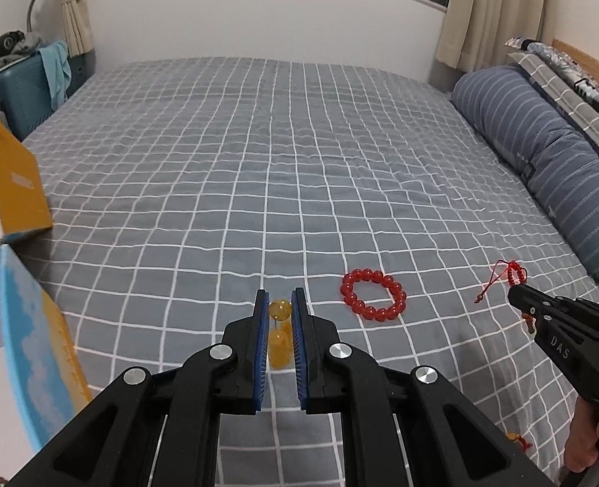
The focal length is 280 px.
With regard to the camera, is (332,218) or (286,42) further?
(286,42)

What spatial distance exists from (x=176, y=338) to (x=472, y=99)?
1071 mm

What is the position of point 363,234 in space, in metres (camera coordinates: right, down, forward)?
(0.087, -0.012, 0.373)

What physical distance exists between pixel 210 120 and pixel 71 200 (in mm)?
369

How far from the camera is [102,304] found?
23.5 cm

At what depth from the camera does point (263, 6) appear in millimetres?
721

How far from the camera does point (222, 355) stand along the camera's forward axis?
0.071 m

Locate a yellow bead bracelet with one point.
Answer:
[280, 335]

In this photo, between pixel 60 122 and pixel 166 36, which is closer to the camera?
pixel 60 122

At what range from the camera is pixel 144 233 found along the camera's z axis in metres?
0.318

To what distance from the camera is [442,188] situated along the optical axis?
0.508m

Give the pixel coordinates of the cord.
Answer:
(514, 274)

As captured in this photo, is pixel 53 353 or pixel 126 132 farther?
pixel 126 132

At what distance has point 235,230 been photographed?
0.343 m

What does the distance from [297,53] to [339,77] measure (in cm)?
21.0

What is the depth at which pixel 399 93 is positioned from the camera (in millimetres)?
833

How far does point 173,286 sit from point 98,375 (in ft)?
0.412

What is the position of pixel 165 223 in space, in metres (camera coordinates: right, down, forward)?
(-0.176, -0.026, 0.337)

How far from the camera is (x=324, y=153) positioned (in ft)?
1.727

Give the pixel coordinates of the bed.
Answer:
(281,163)

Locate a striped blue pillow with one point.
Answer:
(552, 154)
